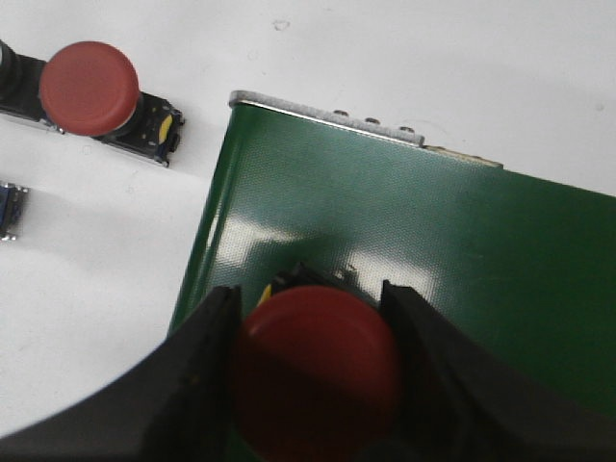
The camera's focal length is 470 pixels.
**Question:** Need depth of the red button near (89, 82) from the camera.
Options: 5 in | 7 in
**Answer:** 7 in

